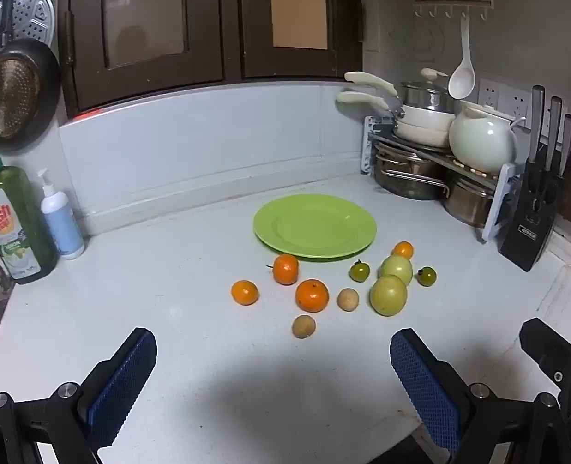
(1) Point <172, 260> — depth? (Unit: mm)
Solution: 450 millimetres
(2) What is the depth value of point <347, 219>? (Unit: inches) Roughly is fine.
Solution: 21 inches
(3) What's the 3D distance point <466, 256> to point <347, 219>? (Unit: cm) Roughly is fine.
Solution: 25 centimetres
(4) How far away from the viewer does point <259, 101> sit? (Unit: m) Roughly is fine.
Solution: 0.58 metres
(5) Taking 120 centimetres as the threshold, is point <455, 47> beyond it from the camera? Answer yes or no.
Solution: no
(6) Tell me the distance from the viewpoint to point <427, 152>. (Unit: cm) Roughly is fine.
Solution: 57 centimetres
